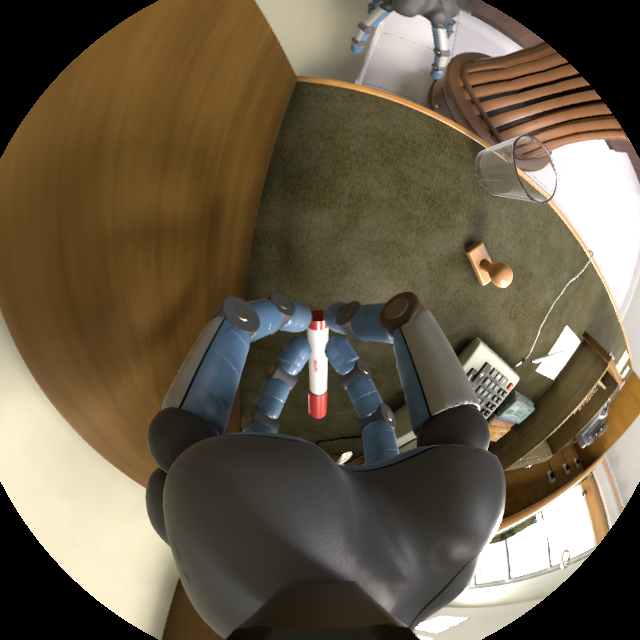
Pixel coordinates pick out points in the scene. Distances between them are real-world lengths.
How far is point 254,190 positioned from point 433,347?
255mm

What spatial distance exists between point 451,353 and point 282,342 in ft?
1.04

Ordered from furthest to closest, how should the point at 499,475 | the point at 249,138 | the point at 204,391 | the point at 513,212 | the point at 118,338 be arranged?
the point at 513,212
the point at 249,138
the point at 118,338
the point at 204,391
the point at 499,475

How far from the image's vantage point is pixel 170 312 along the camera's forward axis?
14.7 centimetres

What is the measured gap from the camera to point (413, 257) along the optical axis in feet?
0.87

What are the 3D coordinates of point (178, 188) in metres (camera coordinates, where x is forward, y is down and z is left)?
(0.105, -0.089, 0.096)

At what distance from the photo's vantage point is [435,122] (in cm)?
16.6

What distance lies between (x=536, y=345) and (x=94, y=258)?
63.5cm

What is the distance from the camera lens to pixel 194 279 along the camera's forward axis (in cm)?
17.0

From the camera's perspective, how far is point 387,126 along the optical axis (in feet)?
0.60

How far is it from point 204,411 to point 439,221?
308 millimetres

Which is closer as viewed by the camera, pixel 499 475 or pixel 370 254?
pixel 499 475

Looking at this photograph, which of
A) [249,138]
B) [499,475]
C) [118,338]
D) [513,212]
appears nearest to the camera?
[499,475]

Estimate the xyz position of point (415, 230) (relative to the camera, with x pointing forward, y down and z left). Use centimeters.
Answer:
(24.8, -11.7, -12.5)

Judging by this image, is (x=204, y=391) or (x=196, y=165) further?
(x=196, y=165)

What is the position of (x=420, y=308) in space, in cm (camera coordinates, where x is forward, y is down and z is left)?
(8.8, -0.5, -4.4)

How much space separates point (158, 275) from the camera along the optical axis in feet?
0.39

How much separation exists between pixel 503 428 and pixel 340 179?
70.7 cm

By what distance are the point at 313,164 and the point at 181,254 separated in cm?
19.3

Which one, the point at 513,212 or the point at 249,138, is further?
the point at 513,212

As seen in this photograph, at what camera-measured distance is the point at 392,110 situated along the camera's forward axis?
169 mm

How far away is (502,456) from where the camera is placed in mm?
417

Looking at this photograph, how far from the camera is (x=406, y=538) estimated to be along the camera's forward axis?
2.5 centimetres
